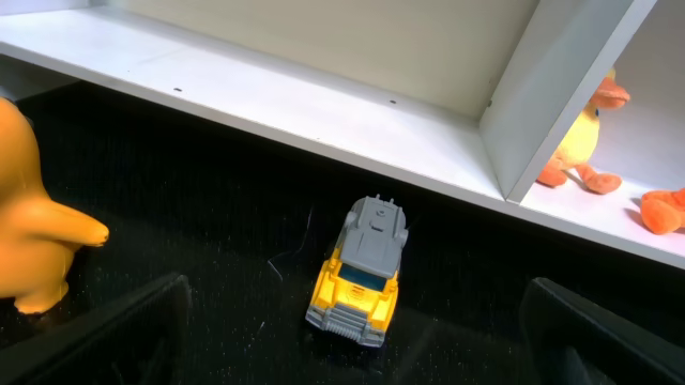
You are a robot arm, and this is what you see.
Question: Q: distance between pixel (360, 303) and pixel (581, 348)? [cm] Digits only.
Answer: 16.8

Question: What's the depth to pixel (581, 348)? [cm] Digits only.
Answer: 7.3

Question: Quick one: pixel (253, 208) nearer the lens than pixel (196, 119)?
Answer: yes

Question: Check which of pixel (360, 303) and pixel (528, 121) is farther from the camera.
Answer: pixel (528, 121)

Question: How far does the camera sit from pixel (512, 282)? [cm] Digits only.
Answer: 36.0

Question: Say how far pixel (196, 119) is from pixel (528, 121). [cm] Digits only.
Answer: 39.9

